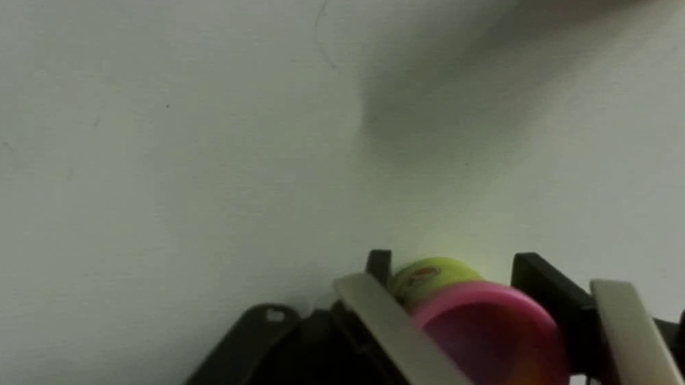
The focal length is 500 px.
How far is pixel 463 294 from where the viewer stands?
0.123m

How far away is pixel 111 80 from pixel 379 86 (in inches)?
3.47

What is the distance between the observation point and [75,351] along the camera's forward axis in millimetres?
179

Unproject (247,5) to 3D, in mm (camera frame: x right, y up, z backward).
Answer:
(-31, 61, -167)

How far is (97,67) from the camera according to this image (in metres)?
0.168

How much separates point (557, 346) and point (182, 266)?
123 millimetres

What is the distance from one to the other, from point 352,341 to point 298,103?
3.60 inches

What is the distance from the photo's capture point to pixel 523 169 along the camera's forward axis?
0.576 ft

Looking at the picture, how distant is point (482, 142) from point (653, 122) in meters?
0.063

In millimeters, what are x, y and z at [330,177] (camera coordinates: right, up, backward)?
(-4, 5, -173)

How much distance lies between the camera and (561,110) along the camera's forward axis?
6.84 inches

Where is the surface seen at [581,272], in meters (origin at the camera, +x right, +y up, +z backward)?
(0.088, -0.029, -0.180)

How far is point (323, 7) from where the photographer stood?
0.168 metres

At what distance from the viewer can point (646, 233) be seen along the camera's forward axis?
0.589 feet

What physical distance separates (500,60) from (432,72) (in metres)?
0.024

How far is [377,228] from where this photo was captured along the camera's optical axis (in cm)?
17.6

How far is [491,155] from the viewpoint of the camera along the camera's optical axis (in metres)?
0.174

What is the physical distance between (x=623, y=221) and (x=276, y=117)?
0.131 m
